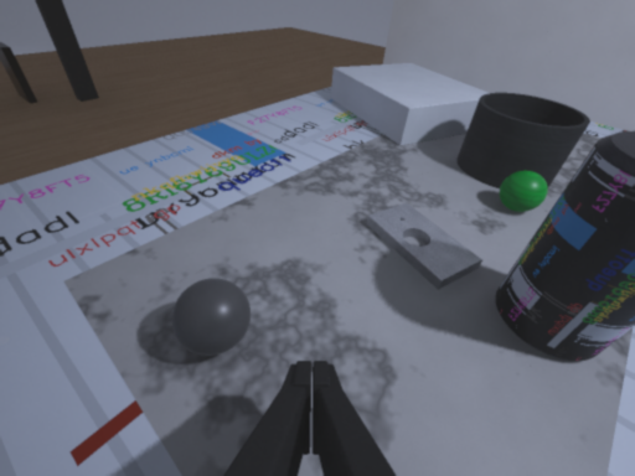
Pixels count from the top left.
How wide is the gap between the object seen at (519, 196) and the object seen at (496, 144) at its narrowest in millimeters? 14 mm
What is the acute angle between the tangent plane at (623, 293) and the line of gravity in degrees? 0 deg
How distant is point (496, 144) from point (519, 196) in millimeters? 68 mm
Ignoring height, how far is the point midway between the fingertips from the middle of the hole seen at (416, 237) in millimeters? 165 mm
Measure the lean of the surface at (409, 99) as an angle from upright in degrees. 89 deg
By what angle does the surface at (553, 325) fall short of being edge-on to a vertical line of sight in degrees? 0 deg
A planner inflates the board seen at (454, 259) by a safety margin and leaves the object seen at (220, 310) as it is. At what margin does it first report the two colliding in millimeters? 131 mm
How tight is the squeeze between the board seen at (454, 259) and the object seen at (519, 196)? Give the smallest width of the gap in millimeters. 87 mm
